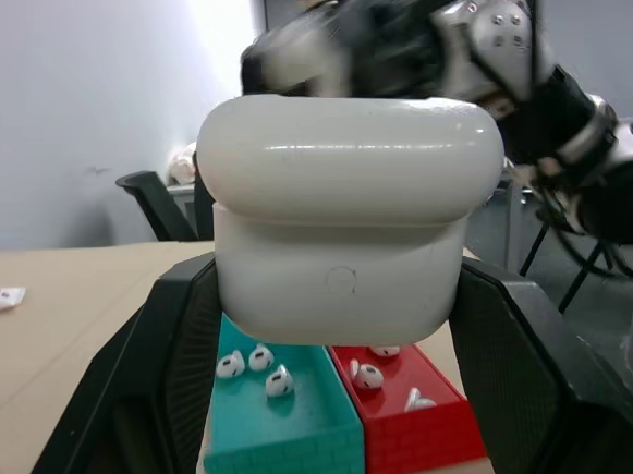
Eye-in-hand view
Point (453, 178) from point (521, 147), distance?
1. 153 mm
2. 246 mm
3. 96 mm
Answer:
2
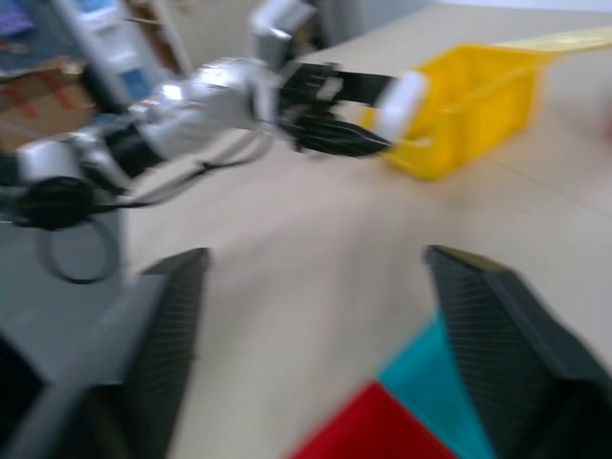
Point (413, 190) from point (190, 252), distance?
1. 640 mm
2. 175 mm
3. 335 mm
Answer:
3
